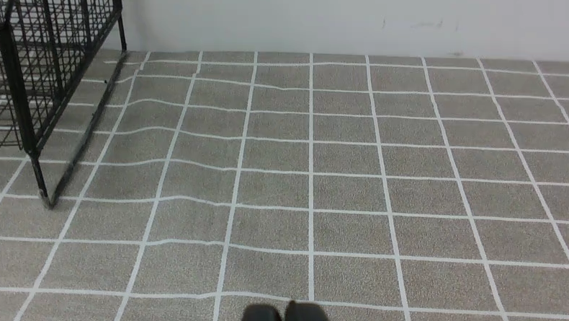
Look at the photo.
Which is farther from the spot the photo was taken from, the surface at column 236, row 295 or the surface at column 357, row 54?
1: the surface at column 357, row 54
2: the surface at column 236, row 295
Answer: 1
I'd like the distance from the camera to the surface at column 225, row 257.
1: 0.077 m
2: 0.359 m
3: 0.167 m
Answer: 2
Please verify whether the lens is less than 0.1 m from the surface at column 355, row 319.
1: No
2: Yes
Answer: 1
If I drew a straight line from the surface at column 225, row 257 to the surface at column 236, row 295, how long would it be?
1: 0.015 m
2: 0.064 m
3: 0.030 m
Answer: 3
How far is the surface at column 518, row 100 from where the picture was taken?
1: 0.523 m
2: 0.344 m
Answer: 1
